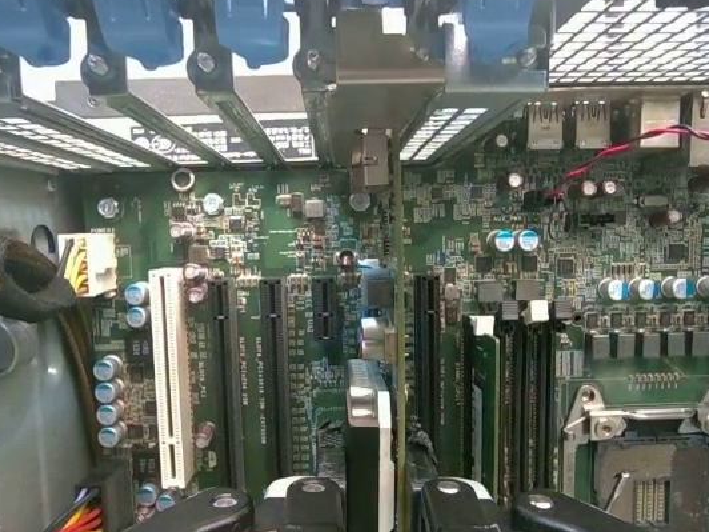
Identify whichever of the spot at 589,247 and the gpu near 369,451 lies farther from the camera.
the spot at 589,247
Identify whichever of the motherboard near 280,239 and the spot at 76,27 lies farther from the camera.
the motherboard near 280,239
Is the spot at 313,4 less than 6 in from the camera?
yep
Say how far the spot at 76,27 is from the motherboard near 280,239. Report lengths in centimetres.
12.2 cm
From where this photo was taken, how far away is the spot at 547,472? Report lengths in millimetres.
216 mm
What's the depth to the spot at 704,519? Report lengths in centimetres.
22.1 cm
